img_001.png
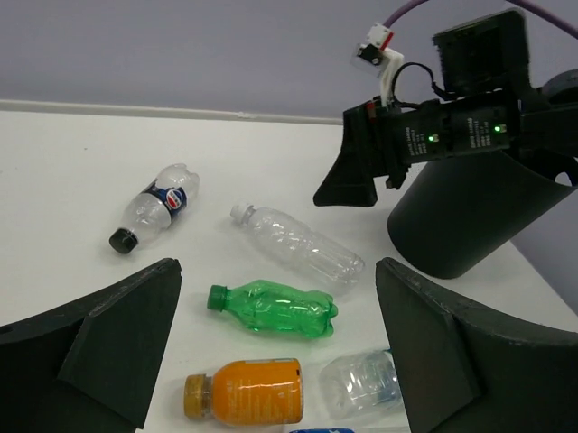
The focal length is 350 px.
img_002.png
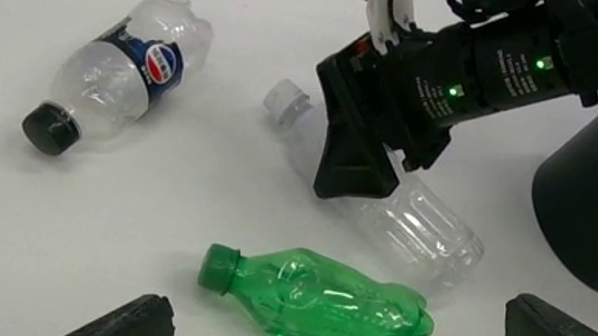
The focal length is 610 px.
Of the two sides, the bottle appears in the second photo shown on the left.
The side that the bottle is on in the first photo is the left.
